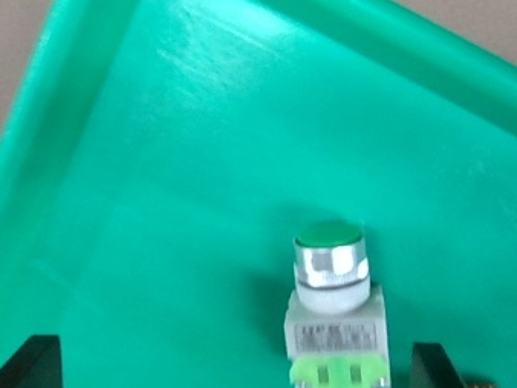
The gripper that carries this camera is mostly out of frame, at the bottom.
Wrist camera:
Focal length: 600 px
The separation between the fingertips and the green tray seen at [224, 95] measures 4.3 in.
